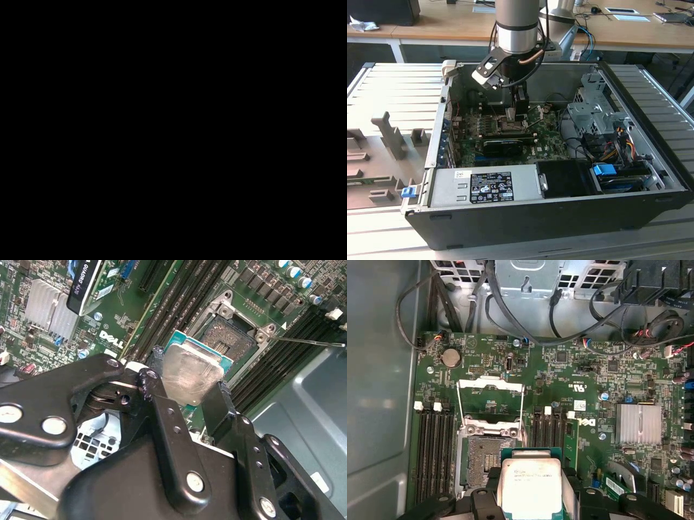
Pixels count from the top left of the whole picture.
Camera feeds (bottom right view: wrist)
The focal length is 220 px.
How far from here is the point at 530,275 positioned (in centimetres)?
16.2

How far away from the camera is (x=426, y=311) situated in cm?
25.5

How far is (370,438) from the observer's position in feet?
0.580

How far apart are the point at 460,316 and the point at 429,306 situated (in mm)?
37

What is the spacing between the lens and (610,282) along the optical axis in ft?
0.769

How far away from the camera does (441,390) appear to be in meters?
0.239

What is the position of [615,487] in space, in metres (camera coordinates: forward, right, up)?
(0.187, 0.085, -0.084)

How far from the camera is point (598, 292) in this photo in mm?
258

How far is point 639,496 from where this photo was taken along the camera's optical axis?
0.346 ft

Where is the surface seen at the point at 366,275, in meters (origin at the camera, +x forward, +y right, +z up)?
(0.163, -0.117, 0.090)

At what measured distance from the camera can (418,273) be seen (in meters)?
0.238

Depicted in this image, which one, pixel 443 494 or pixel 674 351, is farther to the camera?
pixel 674 351

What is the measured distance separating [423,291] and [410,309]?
0.035 meters

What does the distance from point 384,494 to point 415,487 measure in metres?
0.035

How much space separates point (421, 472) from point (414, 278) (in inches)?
8.33

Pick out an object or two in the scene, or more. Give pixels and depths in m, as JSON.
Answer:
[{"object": "finned heatsink", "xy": [640, 423], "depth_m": 0.228}, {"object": "grey case wall", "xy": [380, 394], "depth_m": 0.186}, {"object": "cpu", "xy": [532, 488], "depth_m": 0.151}]

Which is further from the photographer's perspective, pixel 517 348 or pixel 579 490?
pixel 517 348

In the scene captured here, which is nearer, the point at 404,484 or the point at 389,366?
the point at 389,366
